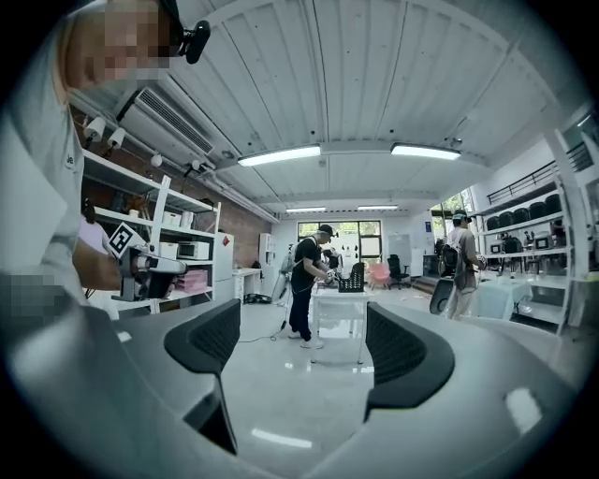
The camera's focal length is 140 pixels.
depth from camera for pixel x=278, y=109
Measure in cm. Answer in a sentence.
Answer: It's roughly 140cm from the lens.
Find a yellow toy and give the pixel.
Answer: I can't spot any yellow toy.
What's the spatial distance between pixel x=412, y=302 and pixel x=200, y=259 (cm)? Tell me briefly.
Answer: About 424cm apart.
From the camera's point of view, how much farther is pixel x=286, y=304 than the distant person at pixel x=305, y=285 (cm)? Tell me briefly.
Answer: Just about 135cm.
